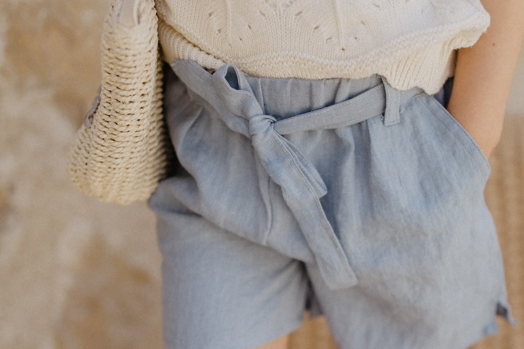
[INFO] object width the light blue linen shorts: 26 centimeters
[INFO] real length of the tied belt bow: 18 centimeters
